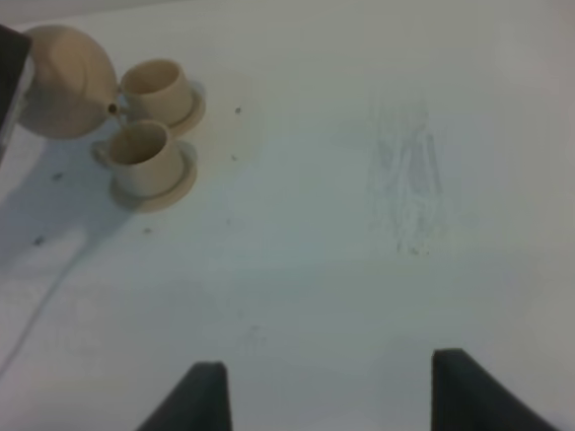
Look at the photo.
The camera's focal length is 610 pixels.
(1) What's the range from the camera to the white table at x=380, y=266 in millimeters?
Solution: It's 449 mm away.
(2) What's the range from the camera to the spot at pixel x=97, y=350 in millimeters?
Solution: It's 439 mm away.
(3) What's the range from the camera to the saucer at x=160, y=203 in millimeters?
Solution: It's 525 mm away.
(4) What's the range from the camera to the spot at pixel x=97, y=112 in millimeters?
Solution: It's 447 mm away.
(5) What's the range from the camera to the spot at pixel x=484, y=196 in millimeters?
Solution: It's 478 mm away.
